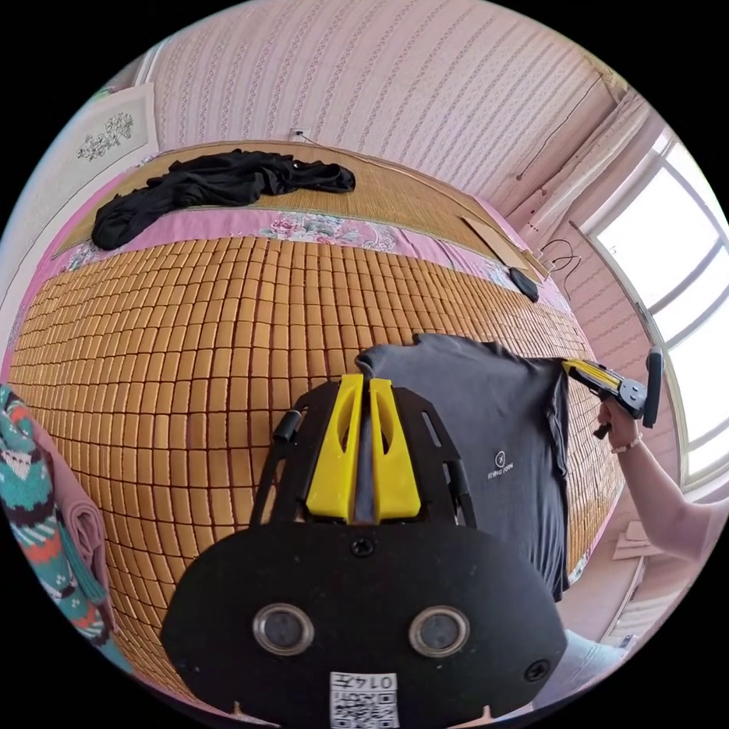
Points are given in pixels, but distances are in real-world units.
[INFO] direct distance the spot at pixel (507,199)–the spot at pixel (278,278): 89 in.
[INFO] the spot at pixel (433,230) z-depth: 27 in.
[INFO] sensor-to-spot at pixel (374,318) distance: 15 in.
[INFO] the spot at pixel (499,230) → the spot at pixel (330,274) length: 53 in.
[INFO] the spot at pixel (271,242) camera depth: 16 in.
